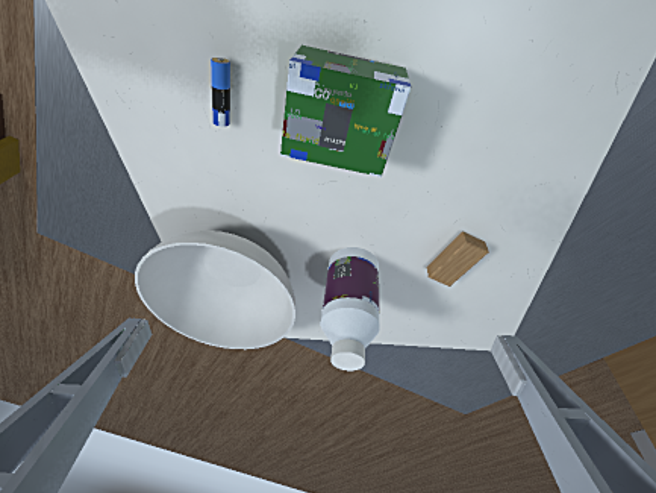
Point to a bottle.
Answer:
(350, 305)

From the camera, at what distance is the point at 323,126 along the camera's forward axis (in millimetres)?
236

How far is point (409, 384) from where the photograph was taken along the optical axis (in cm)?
55.5

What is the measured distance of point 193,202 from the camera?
13.94 inches

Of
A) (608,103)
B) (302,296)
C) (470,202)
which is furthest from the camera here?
(302,296)

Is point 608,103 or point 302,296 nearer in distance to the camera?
point 608,103

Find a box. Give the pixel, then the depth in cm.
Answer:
[343, 109], 22.7 cm

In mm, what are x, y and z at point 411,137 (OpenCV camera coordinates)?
(70, -92, 285)

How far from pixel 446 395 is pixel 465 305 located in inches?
9.01

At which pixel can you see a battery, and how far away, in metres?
(220, 91), 0.262 metres

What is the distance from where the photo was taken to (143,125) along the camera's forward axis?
0.30 m

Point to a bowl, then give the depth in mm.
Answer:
[217,290], 435 mm

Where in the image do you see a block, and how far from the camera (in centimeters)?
(456, 258), 34.4 centimeters

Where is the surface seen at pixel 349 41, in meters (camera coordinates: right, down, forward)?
(0.015, -0.149, 0.243)

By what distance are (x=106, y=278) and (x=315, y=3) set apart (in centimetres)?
206.8

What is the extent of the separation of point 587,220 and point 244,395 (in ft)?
9.03

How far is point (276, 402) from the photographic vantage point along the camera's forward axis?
2.67m

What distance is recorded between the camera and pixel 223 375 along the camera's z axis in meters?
2.46

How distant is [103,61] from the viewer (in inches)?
10.56

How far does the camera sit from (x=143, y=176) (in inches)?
13.34

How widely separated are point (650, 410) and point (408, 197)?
144.1cm

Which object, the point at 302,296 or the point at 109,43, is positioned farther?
the point at 302,296
